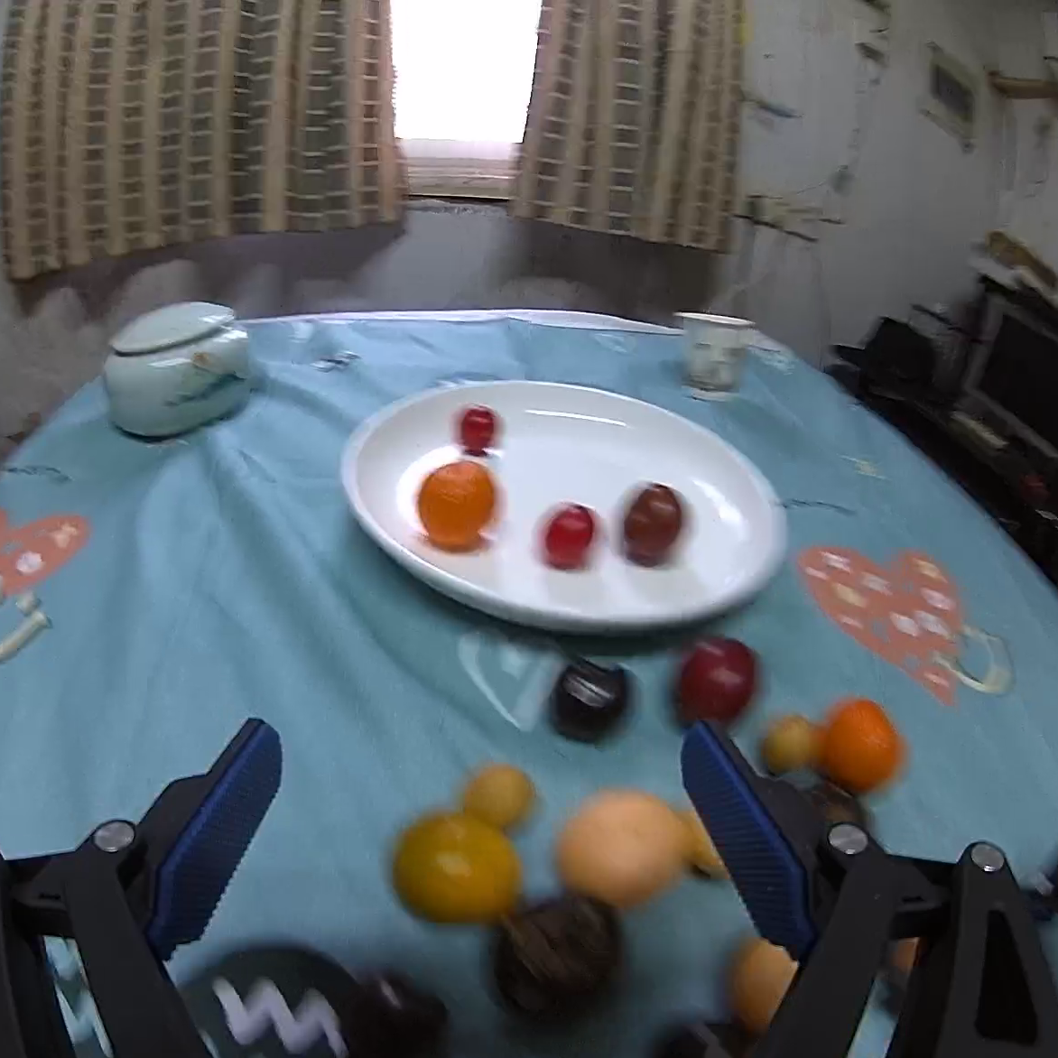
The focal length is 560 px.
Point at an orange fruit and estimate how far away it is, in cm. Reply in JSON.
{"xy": [457, 496], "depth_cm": 27.0}
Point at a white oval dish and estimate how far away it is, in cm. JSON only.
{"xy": [571, 444], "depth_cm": 38.8}
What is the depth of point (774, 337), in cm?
113.1
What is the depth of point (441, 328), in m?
0.584
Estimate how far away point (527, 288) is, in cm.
104.6
